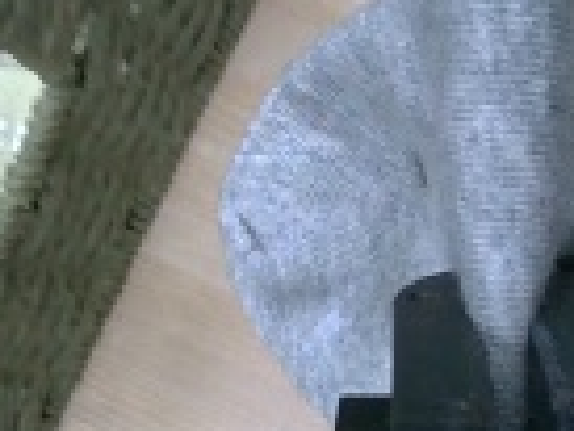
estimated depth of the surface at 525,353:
9.6 cm
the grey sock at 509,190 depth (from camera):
9.1 cm
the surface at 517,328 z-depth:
9.5 cm
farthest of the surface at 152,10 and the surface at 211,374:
the surface at 211,374
